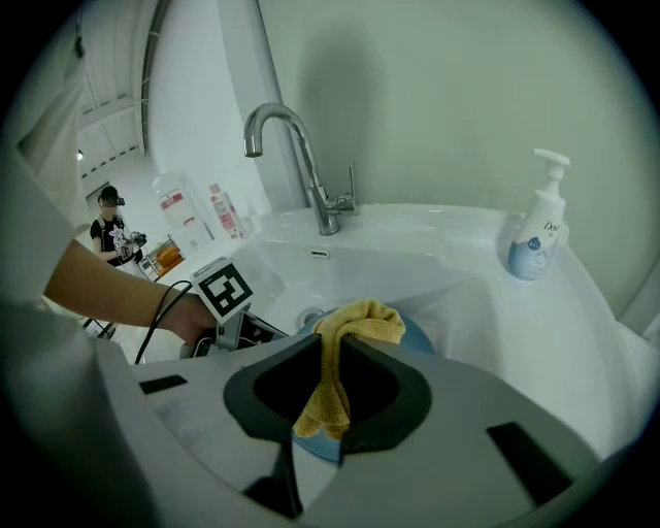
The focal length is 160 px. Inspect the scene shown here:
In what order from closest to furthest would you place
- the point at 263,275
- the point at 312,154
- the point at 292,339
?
the point at 292,339, the point at 312,154, the point at 263,275

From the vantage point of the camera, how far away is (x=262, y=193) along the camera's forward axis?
0.475m

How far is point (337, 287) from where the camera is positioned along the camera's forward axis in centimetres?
33.8

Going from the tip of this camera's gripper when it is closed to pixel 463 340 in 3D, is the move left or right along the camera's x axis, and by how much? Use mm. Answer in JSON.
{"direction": "right", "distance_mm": 188}

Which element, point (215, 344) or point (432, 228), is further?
point (432, 228)

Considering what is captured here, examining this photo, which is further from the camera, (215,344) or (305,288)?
(305,288)

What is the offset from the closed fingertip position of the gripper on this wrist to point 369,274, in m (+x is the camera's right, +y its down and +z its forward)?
(0.078, -0.032, 0.177)

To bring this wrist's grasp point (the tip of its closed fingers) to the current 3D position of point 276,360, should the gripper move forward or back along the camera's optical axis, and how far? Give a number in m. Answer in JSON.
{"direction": "back", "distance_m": 0.040}

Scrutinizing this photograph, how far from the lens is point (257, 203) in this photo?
52.5 cm

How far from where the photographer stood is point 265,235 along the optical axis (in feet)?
1.498

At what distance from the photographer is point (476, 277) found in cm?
17.3

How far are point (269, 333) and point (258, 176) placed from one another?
46.8cm

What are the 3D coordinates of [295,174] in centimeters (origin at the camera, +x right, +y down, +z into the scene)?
(-13.3, -33.2, 53.1)

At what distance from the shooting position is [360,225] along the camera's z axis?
332 millimetres

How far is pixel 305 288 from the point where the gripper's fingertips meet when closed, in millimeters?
302

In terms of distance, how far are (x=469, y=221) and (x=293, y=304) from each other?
0.420 metres

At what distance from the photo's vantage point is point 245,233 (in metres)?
0.517

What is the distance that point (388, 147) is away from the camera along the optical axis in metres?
0.335

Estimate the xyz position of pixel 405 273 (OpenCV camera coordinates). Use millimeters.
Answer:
(123, 17, 244)

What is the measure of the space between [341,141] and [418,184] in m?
0.246

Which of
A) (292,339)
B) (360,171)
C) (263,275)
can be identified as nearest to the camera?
(292,339)

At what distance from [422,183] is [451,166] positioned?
8.3 centimetres

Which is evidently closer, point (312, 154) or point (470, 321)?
point (470, 321)

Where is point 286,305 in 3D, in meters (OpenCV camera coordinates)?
(-0.116, 0.109, 0.389)

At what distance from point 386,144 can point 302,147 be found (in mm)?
236

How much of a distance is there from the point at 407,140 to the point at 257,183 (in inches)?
18.15

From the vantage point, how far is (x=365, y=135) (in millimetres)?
344
